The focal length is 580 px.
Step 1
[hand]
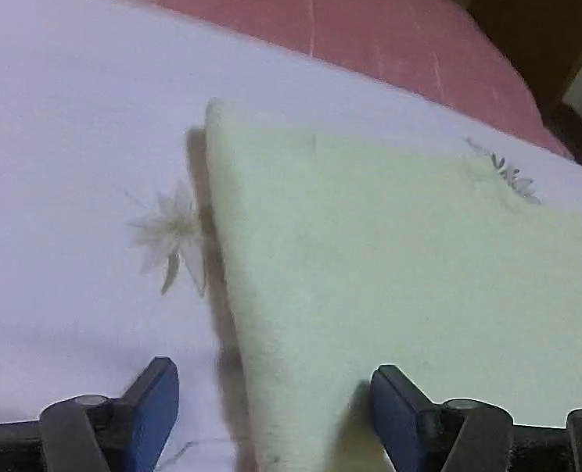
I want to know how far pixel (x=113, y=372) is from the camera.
Around 127 mm
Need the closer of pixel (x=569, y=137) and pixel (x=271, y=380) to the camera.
Pixel (x=271, y=380)
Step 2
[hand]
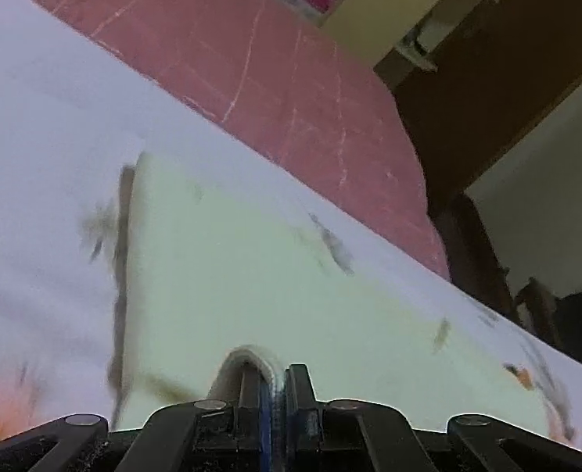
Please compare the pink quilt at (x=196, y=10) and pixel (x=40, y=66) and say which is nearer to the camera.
Pixel (x=40, y=66)
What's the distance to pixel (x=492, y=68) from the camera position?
Around 3111 mm
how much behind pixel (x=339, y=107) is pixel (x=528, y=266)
Around 1645 mm
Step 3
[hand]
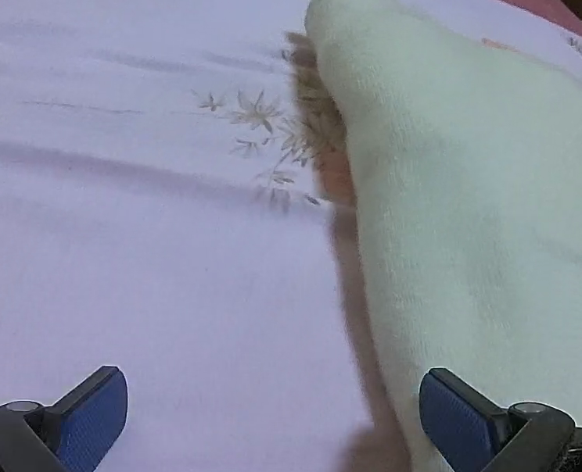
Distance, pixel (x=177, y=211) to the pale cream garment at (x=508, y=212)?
Around 129 mm
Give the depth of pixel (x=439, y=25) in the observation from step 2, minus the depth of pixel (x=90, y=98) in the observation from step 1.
2734 mm
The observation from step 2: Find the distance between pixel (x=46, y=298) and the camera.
Around 202 mm
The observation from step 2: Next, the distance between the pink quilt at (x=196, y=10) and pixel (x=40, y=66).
Around 1098 mm
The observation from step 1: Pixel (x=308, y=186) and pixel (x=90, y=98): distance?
Around 81 mm
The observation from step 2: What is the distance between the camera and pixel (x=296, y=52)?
Around 1548 mm
